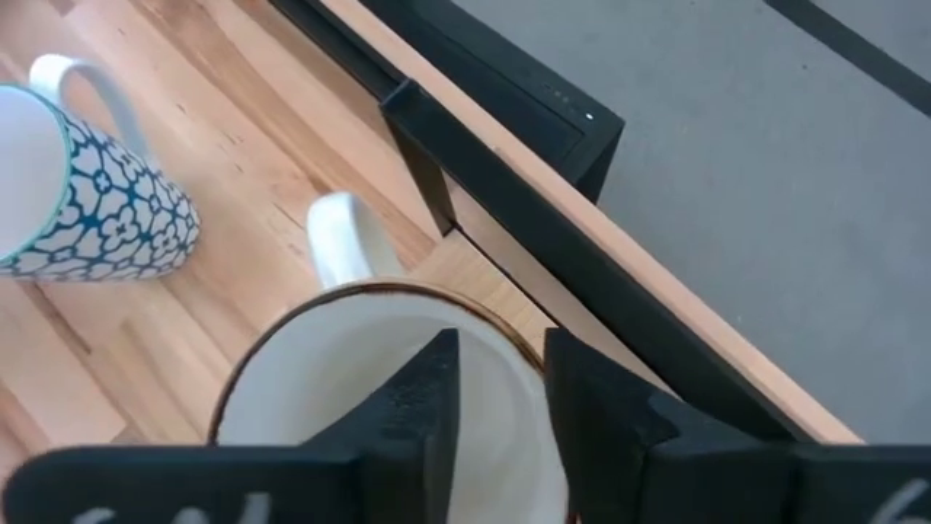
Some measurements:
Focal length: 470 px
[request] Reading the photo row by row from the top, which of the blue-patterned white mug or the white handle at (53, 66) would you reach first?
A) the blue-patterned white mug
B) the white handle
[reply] B
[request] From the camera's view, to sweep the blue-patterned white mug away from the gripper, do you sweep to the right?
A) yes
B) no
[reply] B
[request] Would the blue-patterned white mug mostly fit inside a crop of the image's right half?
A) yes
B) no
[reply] B
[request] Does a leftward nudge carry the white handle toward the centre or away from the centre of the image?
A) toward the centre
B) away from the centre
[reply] B
